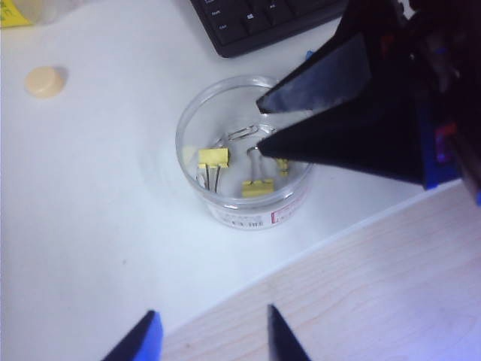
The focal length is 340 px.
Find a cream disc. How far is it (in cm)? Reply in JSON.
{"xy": [43, 80], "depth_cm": 33.5}
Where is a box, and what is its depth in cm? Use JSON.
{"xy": [186, 129], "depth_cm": 24.5}
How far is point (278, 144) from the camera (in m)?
0.179
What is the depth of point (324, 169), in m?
0.287
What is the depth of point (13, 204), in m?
0.299
